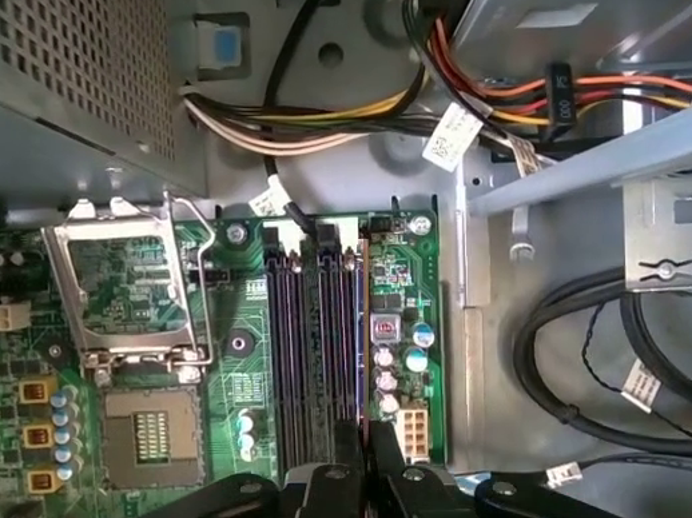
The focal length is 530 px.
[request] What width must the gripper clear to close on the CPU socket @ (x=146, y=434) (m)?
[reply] 0.039 m.
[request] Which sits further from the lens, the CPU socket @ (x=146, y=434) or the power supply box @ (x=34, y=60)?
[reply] The CPU socket.
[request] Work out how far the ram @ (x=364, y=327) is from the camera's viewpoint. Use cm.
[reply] 20.0 cm.
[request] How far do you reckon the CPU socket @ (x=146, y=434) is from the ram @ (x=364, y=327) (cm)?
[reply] 9.8 cm.
